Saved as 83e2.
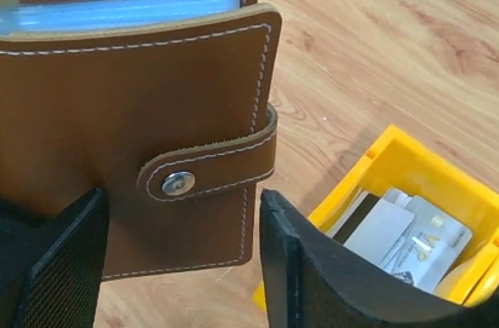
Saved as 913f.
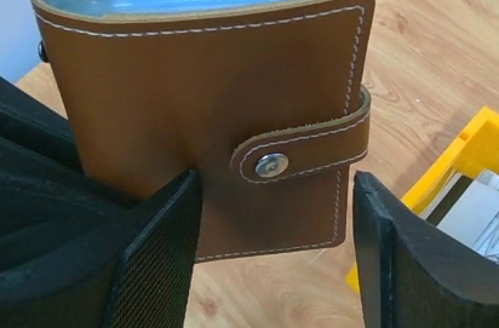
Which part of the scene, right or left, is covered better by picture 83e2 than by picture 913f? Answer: Right.
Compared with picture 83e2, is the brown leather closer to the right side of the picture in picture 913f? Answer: Yes.
